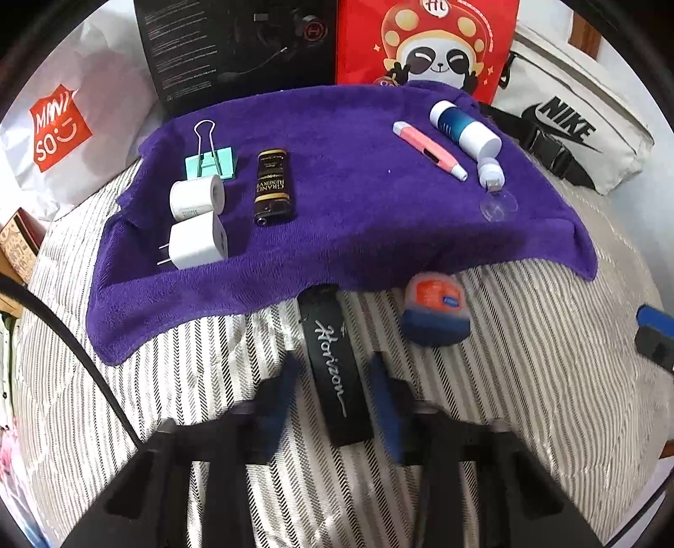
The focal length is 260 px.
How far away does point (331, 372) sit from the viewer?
114 millimetres

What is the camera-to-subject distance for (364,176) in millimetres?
178

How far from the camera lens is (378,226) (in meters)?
0.157

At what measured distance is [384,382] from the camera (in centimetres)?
9.5

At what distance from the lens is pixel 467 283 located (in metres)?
0.144

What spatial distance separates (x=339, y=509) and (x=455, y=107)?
32.9 centimetres

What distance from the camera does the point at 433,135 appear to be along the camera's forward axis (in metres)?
0.211

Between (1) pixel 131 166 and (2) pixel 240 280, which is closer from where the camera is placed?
(2) pixel 240 280

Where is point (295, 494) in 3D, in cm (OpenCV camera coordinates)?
(-1.8, 9.6, 9.5)

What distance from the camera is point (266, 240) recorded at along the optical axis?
0.151 metres

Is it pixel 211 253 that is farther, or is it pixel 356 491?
pixel 211 253

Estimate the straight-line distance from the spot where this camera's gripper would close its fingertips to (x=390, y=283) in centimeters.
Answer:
5.1

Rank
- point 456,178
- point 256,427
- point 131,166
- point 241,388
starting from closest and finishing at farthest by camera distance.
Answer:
point 256,427, point 241,388, point 456,178, point 131,166

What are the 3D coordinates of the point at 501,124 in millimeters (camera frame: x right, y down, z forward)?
(237, -236, 245)

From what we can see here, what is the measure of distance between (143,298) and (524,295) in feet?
0.751

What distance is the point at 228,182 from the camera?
0.577ft

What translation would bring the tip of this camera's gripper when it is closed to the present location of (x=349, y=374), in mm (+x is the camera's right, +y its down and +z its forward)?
(8, 2, -17)

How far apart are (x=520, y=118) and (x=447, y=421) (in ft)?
1.304

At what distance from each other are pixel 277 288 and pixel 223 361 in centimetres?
4.9

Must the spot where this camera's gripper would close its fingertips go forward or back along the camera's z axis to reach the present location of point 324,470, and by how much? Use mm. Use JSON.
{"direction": "back", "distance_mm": 29}

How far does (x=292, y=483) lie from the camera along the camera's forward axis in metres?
0.098

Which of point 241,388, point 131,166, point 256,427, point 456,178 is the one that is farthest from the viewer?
point 131,166

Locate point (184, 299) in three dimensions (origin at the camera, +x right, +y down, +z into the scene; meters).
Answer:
(-0.074, 0.004, 0.114)

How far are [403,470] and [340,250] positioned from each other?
10.9cm

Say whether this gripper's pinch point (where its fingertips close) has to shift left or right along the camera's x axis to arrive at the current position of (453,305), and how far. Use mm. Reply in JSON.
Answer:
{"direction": "right", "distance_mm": 59}

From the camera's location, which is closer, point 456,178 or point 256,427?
point 256,427

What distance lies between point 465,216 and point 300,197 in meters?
0.118
